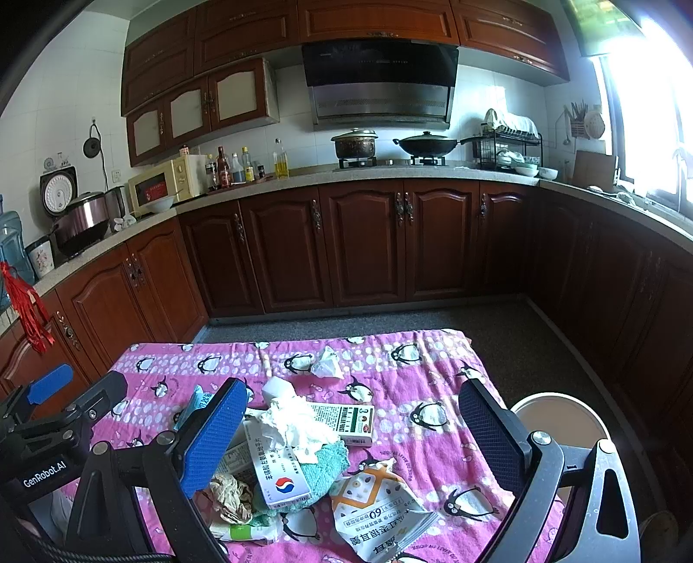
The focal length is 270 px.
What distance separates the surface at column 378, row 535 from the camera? It's roughly 18.5 centimetres from the lens.
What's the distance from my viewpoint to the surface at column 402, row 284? It's roughly 144.1 centimetres from the lens.
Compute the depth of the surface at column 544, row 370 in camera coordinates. Somewhere near 100.1 centimetres.
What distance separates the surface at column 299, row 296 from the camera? Roughly 146.8 centimetres from the viewpoint.
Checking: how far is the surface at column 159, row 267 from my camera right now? That's 106.5 centimetres.
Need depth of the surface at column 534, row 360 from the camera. Roughly 107.4 centimetres from the viewpoint.
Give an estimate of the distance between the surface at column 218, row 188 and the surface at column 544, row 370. Roughly 205.1 centimetres.
